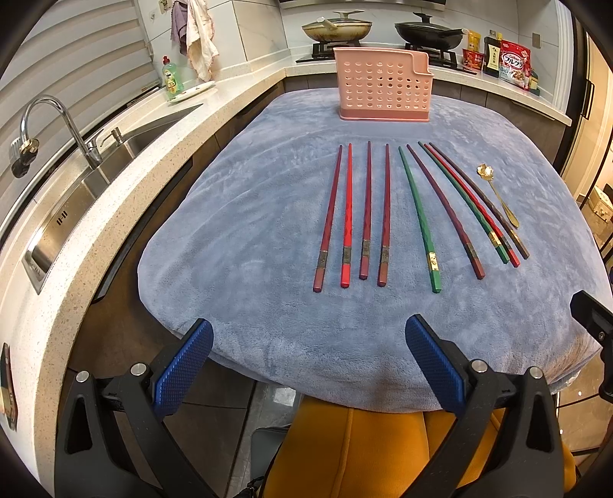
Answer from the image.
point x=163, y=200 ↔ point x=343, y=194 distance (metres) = 0.28
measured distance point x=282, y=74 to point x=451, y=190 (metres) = 0.75
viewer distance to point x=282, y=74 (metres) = 0.68
